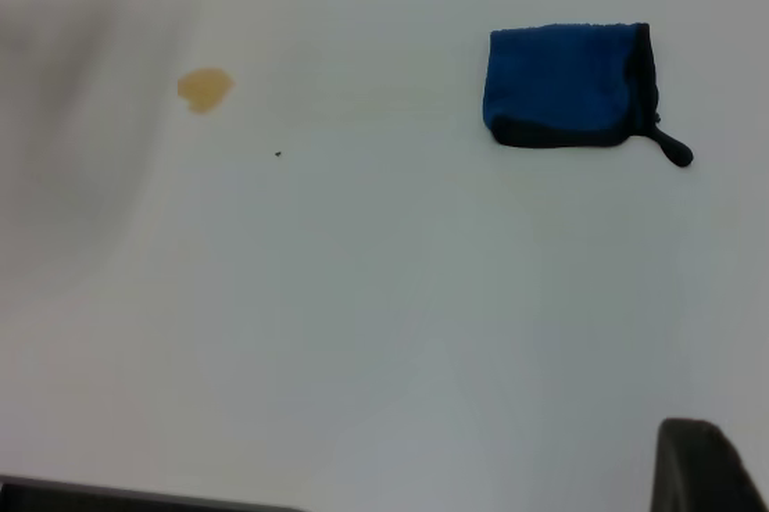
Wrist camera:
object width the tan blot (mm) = 36
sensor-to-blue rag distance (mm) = 621
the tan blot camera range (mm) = 638
